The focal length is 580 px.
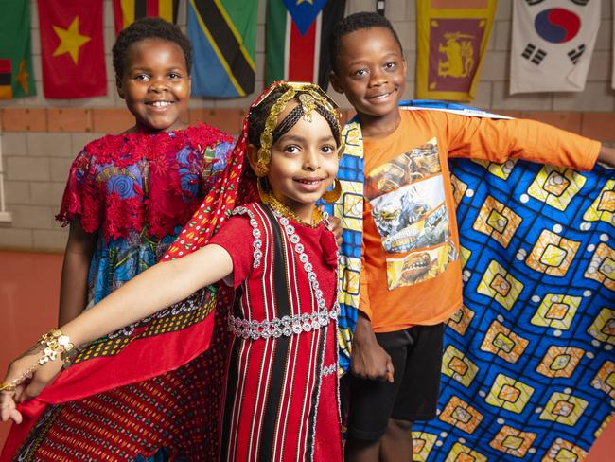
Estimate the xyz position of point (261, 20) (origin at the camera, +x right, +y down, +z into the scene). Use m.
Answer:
(-0.40, -1.83, 5.09)

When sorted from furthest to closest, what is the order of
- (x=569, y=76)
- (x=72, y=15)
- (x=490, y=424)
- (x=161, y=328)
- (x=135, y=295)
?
(x=72, y=15), (x=569, y=76), (x=490, y=424), (x=161, y=328), (x=135, y=295)

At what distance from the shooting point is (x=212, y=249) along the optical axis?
3.93 ft

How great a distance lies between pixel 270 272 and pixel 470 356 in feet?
3.68

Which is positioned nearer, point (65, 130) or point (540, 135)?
point (540, 135)

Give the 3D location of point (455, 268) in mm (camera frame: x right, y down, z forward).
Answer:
(477, 120, 1884)

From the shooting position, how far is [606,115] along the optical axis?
14.7ft

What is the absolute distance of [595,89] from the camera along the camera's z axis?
4.49 m

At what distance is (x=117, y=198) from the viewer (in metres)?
1.58

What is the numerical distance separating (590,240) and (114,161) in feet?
5.00

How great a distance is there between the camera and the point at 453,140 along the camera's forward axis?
1.82 metres

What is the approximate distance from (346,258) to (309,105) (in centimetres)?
51

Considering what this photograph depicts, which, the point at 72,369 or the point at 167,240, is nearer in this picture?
the point at 72,369

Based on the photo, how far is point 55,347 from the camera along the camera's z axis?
100cm

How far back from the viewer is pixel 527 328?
2.05 m

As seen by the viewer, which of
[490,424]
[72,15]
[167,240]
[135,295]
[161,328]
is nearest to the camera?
[135,295]

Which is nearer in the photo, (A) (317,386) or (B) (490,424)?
(A) (317,386)

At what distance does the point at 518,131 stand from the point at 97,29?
478 centimetres

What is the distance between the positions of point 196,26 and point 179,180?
3902mm

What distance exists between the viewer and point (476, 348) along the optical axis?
2.11m

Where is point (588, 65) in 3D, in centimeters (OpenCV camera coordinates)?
(212, -124, 441)

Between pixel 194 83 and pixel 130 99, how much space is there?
377 cm

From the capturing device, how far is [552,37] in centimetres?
439
